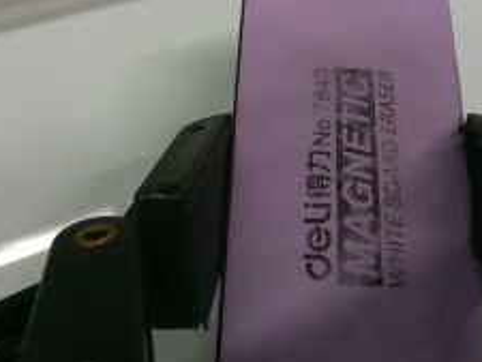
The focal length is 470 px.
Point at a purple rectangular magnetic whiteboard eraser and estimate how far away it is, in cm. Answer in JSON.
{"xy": [356, 311], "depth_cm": 7.7}
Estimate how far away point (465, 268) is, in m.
0.082
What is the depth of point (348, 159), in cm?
8.8
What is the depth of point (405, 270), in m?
0.080
